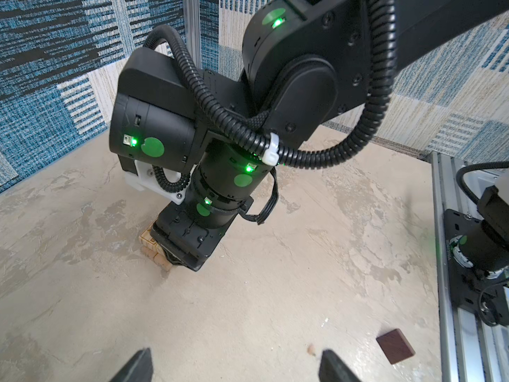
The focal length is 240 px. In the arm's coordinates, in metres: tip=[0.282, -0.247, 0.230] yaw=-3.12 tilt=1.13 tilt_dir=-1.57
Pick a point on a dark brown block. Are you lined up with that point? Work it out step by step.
Dark brown block: pixel (393, 342)
Where the gripper would land if lowered straight down: (227, 378)
Error right in the image ≈ 0.211 m
Error up in the image ≈ 0.033 m
Image right, in the arm's axes = (cos(yaw), sin(yaw)) = (cos(-3.12), sin(-3.12)) = (-1.000, -0.022)
Image up, in the arm's axes = (-sin(yaw), cos(yaw)) = (0.022, -1.000)
Move = error right * image right + error up * image up = 0.211 * (-1.000, -0.022) + 0.033 * (0.022, -1.000) = (-0.210, -0.038) m
Goal = tip + move = (0.282, -0.247) + (-0.210, -0.038) = (0.072, -0.285) m
Length of the move = sqrt((-0.210)^2 + (-0.038)^2) = 0.213 m
Lined up (within 0.02 m)? 0.213 >= 0.02, so no
